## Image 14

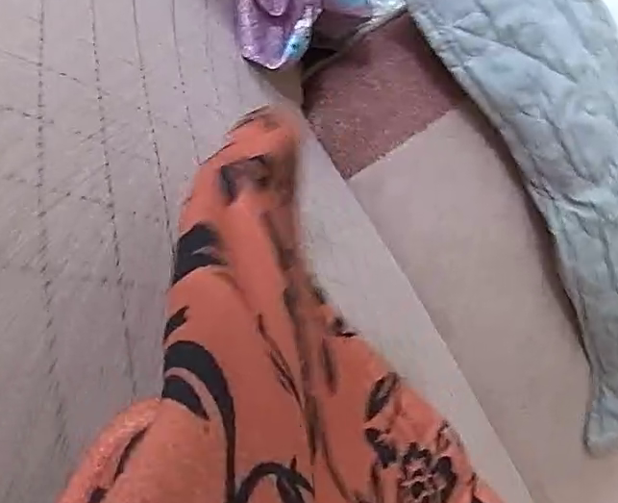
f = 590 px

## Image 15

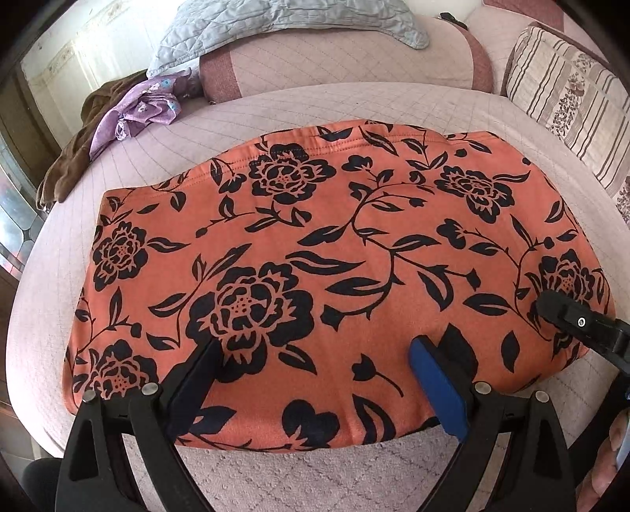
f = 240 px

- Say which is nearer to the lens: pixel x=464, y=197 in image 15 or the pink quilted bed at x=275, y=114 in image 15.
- pixel x=464, y=197 in image 15
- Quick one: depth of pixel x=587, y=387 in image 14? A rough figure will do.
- ~25 inches
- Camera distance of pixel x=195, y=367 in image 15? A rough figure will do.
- ~3 inches
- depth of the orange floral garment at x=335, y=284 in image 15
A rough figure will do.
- ~5 inches
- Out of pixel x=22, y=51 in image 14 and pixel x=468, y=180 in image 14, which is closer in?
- pixel x=22, y=51 in image 14
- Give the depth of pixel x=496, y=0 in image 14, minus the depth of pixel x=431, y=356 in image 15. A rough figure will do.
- 15 inches
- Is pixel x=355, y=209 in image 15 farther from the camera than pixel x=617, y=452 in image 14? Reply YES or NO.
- NO
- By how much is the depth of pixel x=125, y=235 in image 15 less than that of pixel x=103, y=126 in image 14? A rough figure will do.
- 4 inches
